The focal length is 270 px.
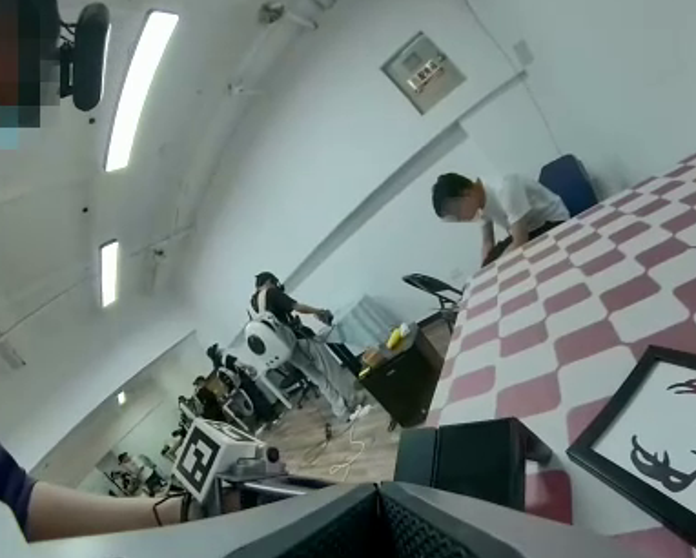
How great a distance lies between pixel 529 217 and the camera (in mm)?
1297

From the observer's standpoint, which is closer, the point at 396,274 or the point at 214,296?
the point at 396,274

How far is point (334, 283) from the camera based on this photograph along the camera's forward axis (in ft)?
10.90

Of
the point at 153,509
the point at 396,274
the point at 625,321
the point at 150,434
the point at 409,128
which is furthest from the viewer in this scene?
the point at 150,434

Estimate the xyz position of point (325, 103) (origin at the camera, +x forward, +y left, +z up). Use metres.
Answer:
(2.503, 0.234, 1.652)

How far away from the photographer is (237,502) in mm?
193

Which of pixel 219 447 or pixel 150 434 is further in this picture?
pixel 150 434

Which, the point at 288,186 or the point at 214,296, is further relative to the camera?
the point at 214,296

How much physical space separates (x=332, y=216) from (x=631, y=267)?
2.77 m

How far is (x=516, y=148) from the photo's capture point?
1944 mm

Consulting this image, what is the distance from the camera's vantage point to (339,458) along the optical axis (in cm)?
179.9

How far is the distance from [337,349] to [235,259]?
208.8 centimetres

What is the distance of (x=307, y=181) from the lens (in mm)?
2907

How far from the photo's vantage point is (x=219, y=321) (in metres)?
4.64

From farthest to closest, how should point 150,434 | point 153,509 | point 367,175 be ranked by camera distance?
point 150,434
point 367,175
point 153,509

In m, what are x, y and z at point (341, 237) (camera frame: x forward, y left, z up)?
(3.057, 0.071, 0.446)

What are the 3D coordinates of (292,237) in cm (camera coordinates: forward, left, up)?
(326.2, 64.1, 48.2)

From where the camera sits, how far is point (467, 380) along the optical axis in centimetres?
39.2

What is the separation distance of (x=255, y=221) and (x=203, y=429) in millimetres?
3394

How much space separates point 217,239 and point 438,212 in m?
3.26

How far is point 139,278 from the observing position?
4.05m

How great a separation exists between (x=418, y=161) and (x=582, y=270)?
7.450 feet

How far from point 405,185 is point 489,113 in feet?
3.08
